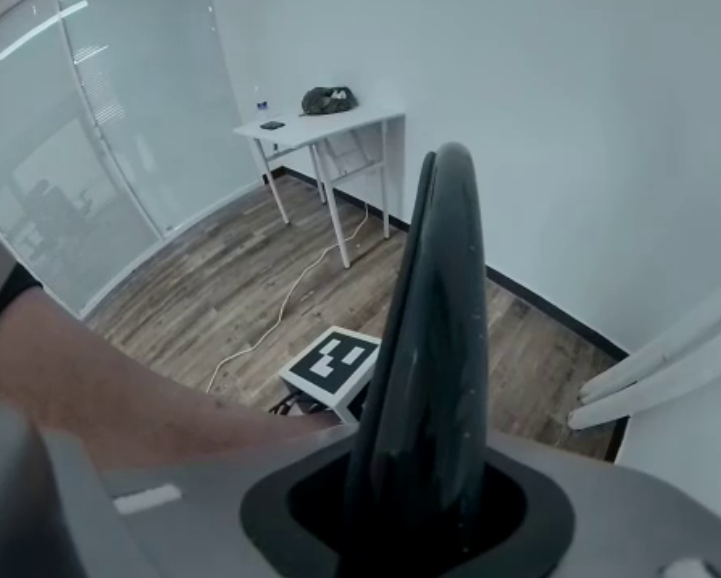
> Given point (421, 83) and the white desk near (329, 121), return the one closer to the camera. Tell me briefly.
point (421, 83)
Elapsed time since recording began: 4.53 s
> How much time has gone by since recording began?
4.53 seconds have passed since recording began.
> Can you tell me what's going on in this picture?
A wide-angle view shows an arm reaching past a dark upright gripper part toward a box with a black-and-white marker, in a room with a wood-look floor, a small table and pale walls.
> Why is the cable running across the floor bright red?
It's actually white, not red.
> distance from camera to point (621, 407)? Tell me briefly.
Somewhere near 17.6 inches.
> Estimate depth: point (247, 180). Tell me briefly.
Around 97.6 inches.
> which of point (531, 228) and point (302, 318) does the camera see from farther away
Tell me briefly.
Point (302, 318) is deeper.
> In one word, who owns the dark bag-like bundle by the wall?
Unknown
